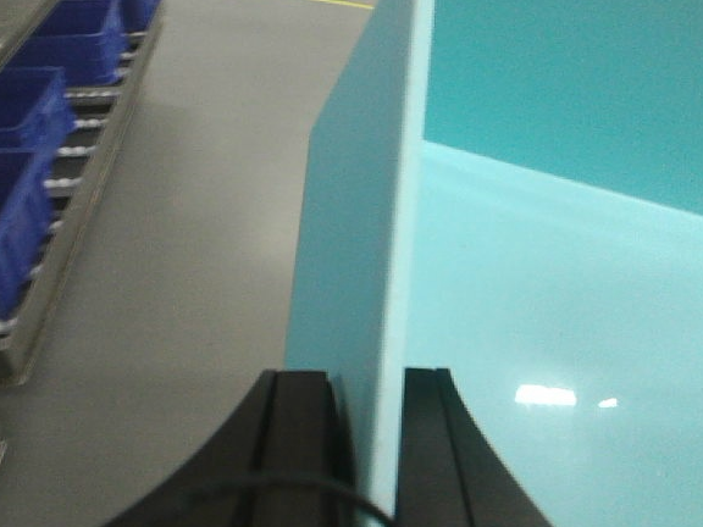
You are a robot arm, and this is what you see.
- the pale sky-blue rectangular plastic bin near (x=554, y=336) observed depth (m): 0.195
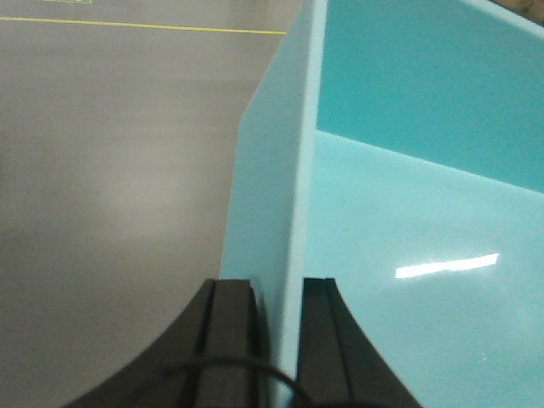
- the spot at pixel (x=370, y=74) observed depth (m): 0.154
